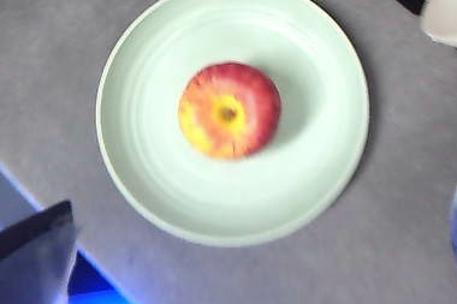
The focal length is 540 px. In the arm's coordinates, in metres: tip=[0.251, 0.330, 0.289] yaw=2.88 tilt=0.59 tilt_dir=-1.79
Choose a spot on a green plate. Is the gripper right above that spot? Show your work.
Green plate: at (253, 198)
Where the gripper would land: (276, 228)
Gap right in the picture ~ -0.018 m
Gap up in the picture ~ 0.021 m
Picture right, in the arm's axes = (cos(yaw), sin(yaw)) = (cos(2.88), sin(2.88)) = (-0.966, 0.259)
Picture up, in the arm's axes = (-sin(yaw), cos(yaw)) = (-0.259, -0.966)
Move = gap right * picture right + gap up * picture up = -0.018 * (-0.966, 0.259) + 0.021 * (-0.259, -0.966) = (0.012, -0.025) m
Target = tip + move = (0.251, 0.330) + (0.012, -0.025) = (0.263, 0.305) m
Distance to move = sqrt(0.012**2 + (-0.025)**2) = 0.028 m
Lined up (within 0.02 m)? 0.028 >= 0.02, so no
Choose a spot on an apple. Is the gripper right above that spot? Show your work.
Apple: at (229, 102)
Where the gripper would land: (276, 228)
Gap right in the picture ~ -0.031 m
Gap up in the picture ~ 0.079 m
Picture right, in the arm's axes = (cos(yaw), sin(yaw)) = (cos(2.88), sin(2.88)) = (-0.966, 0.259)
Picture up, in the arm's axes = (-sin(yaw), cos(yaw)) = (-0.259, -0.966)
Move = gap right * picture right + gap up * picture up = -0.031 * (-0.966, 0.259) + 0.079 * (-0.259, -0.966) = (0.009, -0.084) m
Target = tip + move = (0.251, 0.330) + (0.009, -0.084) = (0.260, 0.246) m
Distance to move = sqrt(0.009**2 + (-0.084)**2) = 0.084 m
Lined up (within 0.02 m)? 0.084 >= 0.02, so no
